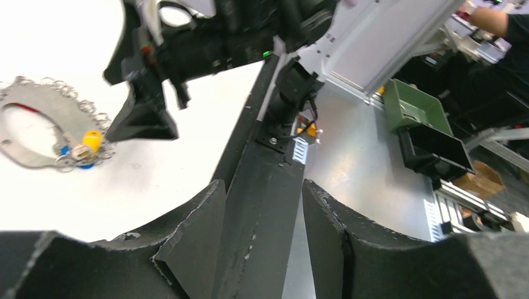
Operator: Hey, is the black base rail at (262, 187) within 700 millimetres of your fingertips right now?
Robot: Yes.
